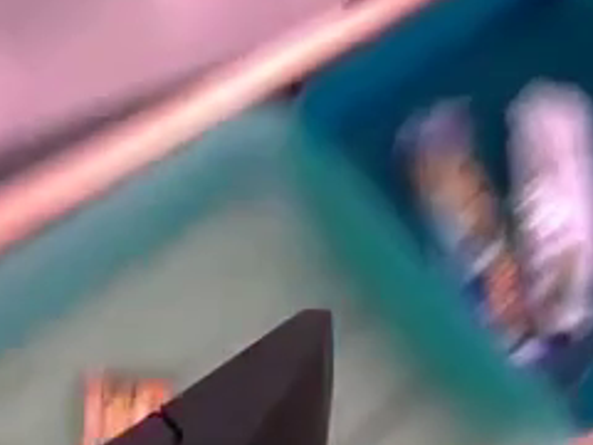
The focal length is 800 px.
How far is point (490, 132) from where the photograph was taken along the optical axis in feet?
1.39

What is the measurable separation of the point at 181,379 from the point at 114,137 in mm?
107

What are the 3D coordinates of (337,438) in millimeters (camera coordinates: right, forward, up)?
(19, 346, -93)

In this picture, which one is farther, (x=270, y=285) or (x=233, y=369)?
(x=270, y=285)

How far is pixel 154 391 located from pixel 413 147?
0.562 ft

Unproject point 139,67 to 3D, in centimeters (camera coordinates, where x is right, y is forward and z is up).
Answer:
(-25.0, 136.7, 25.3)

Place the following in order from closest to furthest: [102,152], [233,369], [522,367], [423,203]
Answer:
1. [233,369]
2. [522,367]
3. [102,152]
4. [423,203]

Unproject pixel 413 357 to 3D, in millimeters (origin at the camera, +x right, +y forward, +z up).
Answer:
(55, 366, -62)

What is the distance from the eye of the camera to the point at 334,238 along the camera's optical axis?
36.6 centimetres

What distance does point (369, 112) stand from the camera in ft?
1.35

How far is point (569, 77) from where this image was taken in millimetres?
451

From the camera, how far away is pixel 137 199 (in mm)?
321

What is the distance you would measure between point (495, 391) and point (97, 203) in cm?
17.8

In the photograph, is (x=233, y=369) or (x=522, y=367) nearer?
(x=233, y=369)

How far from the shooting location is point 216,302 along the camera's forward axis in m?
0.36

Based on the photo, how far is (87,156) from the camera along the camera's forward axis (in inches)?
13.73

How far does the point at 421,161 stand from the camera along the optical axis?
39.9 centimetres

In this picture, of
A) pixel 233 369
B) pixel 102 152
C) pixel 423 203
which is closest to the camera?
pixel 233 369

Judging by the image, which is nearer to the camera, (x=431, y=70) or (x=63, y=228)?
(x=63, y=228)

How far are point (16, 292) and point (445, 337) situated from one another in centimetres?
17.0

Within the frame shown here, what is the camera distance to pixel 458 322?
32.3cm

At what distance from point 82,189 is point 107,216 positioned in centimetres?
2.1

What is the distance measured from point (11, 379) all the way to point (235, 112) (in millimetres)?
140
